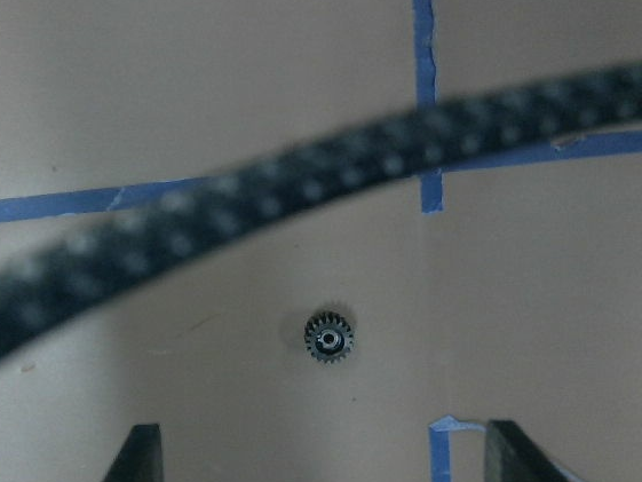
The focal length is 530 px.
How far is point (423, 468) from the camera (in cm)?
26.4
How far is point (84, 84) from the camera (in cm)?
22.4
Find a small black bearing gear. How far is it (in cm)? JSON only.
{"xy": [327, 332], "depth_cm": 24.2}
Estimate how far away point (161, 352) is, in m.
0.247
